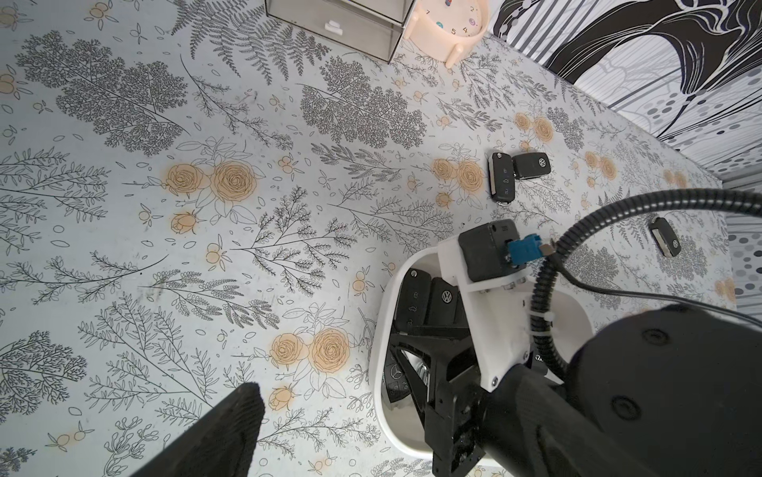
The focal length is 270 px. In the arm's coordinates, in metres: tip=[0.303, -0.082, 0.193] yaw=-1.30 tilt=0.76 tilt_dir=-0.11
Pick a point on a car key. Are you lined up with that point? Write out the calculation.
Car key: pixel (533, 163)
Going straight down, the gripper lands at: (324, 336)
Error right in the picture ~ 0.280 m
Error up in the picture ~ 0.211 m
Picture right, in the arm's axes = (cos(yaw), sin(yaw)) = (cos(-1.30), sin(-1.30)) = (0.267, -0.964)
Picture up, in the arm's axes = (-sin(yaw), cos(yaw)) = (0.964, 0.267)
Move = error right * picture right + error up * picture up = 0.280 * (0.267, -0.964) + 0.211 * (0.964, 0.267) = (0.278, -0.214) m
New position = tip + move = (0.303, -0.082) + (0.278, -0.214) = (0.581, -0.296) m
Length of the move = sqrt(0.278**2 + (-0.214)**2) = 0.351 m
Lined up (within 0.02 m)? 0.351 >= 0.02, so no
